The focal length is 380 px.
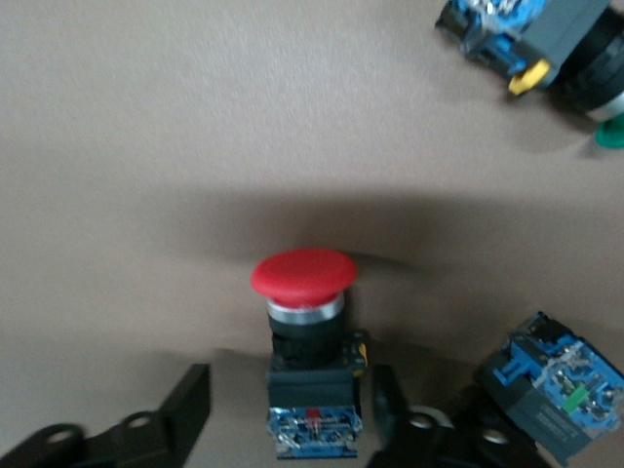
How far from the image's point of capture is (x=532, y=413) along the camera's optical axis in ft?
0.455

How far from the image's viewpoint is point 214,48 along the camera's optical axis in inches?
5.58

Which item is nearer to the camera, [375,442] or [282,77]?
[282,77]

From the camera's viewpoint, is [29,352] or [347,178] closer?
[347,178]

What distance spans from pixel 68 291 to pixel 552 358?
0.660 ft

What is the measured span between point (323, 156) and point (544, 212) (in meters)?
0.092

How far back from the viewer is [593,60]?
0.372 feet

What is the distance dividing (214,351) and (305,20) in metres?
0.141

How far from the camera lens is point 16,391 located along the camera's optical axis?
0.179 m

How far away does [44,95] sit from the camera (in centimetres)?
14.8

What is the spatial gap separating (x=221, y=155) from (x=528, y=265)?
134mm

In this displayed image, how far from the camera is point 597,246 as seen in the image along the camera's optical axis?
6.03 inches

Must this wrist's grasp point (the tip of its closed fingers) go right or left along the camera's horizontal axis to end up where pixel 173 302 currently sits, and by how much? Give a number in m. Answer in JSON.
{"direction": "left", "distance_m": 0.052}

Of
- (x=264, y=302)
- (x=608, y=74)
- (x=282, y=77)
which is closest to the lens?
(x=608, y=74)

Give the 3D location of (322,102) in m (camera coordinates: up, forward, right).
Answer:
(0.052, 0.144, 0.003)

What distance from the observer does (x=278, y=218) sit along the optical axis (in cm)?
15.6

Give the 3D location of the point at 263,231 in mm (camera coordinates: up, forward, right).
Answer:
(3, 157, -21)

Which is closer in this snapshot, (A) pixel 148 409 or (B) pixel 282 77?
(B) pixel 282 77

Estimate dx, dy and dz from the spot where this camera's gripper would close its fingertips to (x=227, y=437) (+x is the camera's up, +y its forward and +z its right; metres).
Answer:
(-0.033, 0.016, -0.032)

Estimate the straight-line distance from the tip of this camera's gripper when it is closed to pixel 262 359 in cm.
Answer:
1.6

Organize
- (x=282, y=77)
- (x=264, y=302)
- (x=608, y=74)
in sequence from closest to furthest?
(x=608, y=74), (x=282, y=77), (x=264, y=302)

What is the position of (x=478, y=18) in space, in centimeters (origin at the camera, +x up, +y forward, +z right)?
(6.7, 11.4, 5.0)

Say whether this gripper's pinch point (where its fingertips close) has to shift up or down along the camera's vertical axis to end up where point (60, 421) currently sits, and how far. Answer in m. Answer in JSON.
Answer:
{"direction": "down", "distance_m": 0.027}

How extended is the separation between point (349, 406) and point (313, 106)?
114 millimetres

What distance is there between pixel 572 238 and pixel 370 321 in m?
0.090

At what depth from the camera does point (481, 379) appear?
0.524 ft

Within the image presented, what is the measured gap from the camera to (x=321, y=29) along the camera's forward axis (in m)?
0.139
